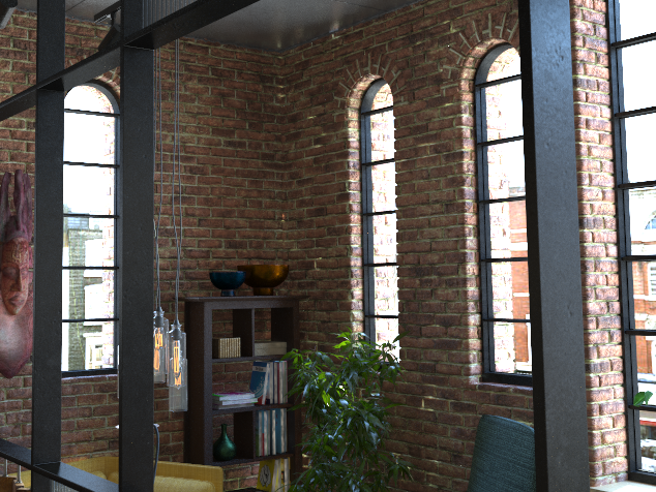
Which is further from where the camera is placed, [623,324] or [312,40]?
[312,40]

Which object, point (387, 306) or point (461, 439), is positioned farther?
point (387, 306)

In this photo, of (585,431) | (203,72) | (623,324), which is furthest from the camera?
(203,72)

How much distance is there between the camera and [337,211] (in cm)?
566

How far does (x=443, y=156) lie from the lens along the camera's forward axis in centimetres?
497

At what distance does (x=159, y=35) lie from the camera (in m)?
1.26

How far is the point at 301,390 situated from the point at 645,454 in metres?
1.79

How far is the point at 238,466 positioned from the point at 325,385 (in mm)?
1360

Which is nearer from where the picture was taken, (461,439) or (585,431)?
(585,431)

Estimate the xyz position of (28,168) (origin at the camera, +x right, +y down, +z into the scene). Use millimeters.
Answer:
(-1686, -432, 5003)

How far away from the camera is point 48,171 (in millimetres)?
1577

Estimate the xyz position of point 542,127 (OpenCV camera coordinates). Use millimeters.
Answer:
(169, -94, 734)

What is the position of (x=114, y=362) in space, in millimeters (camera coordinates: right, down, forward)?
(-1282, 700, 5432)

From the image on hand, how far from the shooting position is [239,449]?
18.4ft

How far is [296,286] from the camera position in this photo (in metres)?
5.97

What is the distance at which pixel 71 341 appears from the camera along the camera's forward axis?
527 centimetres

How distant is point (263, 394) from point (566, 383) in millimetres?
4971

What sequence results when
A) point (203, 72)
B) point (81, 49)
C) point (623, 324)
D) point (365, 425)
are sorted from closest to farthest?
point (623, 324)
point (365, 425)
point (81, 49)
point (203, 72)

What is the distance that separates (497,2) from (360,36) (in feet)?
3.44

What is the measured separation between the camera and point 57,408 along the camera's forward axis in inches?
61.9

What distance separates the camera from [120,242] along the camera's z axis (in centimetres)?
130

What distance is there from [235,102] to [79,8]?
125 cm

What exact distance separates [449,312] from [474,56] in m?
1.36
